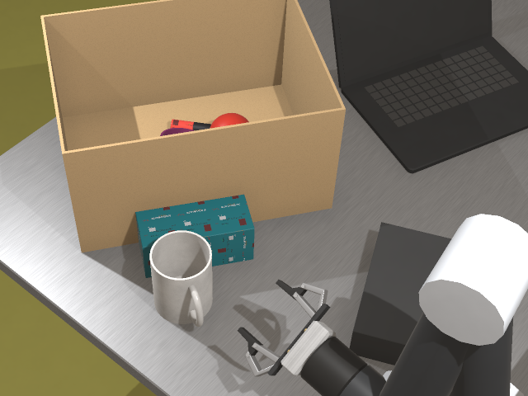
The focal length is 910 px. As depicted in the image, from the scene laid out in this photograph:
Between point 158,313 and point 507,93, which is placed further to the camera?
point 507,93

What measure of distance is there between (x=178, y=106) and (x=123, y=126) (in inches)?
4.18

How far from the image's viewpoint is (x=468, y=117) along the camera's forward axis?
1597 millimetres

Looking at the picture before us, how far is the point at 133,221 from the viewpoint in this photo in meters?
1.368

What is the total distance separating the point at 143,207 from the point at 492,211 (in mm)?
561

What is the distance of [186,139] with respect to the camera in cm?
126.5

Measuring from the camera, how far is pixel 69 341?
2.207 meters

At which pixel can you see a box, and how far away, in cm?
(205, 221), 134.3 cm

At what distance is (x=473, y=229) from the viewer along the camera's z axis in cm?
90.3

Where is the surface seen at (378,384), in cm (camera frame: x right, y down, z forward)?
(13.7, 22.4, 109.7)

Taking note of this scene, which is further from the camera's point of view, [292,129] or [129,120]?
[129,120]

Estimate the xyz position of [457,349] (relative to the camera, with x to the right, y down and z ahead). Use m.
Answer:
(0.198, 0.155, 0.937)

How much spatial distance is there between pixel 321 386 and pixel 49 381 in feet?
3.900

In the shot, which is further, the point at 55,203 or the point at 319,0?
the point at 319,0

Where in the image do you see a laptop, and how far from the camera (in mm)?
(428,76), 1662 mm

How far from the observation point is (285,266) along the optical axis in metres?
1.389

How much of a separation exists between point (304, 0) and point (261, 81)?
27.4cm

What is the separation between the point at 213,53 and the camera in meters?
1.552

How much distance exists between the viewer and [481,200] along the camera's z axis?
1489 millimetres
